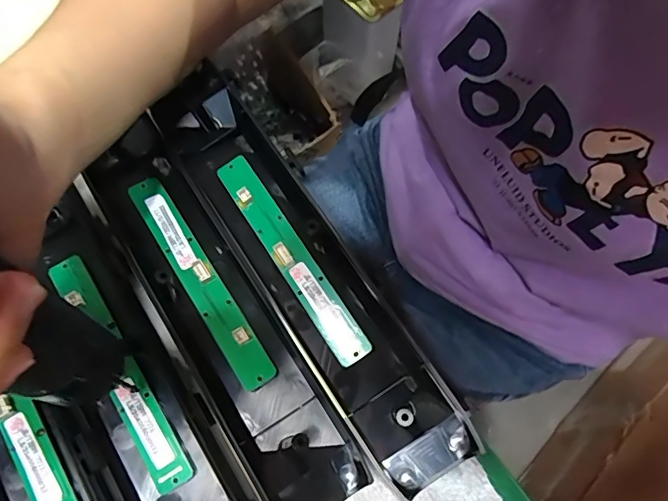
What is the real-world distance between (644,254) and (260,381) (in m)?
0.203

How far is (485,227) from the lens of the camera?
1.130 ft

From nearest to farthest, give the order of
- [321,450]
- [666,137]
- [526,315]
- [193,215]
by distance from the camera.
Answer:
[666,137], [321,450], [193,215], [526,315]

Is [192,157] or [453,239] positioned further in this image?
[453,239]

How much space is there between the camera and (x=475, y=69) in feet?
0.838

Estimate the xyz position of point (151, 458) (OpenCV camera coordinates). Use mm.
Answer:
(-92, 104, 234)

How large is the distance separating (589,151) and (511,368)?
0.265 metres

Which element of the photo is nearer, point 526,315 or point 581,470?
point 526,315

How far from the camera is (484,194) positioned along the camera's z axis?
0.318m

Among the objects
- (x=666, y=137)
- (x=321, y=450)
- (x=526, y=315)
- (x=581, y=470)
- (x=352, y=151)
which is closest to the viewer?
(x=666, y=137)

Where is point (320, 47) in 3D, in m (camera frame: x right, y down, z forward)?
(-0.031, -0.436, 1.052)

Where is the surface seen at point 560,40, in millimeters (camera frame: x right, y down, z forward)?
(95, -88, 210)

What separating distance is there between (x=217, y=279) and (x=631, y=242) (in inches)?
8.44

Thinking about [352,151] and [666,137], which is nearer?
[666,137]

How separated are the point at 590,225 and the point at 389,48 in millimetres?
1170

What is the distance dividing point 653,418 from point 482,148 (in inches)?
24.64

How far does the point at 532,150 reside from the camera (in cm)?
26.2

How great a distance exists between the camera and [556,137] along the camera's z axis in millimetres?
242

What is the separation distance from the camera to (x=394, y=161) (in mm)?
451

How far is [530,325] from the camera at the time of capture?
0.396 metres

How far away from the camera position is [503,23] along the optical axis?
0.230 meters

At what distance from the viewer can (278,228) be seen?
275 mm

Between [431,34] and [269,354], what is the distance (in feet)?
0.645
